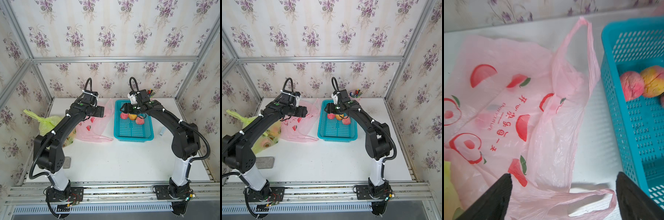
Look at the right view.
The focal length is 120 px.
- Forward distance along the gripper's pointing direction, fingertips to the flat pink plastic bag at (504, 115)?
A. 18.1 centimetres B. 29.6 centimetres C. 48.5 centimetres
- A. 18.1 centimetres
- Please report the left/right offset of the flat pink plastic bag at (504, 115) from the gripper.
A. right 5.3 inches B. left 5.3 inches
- B. left 5.3 inches
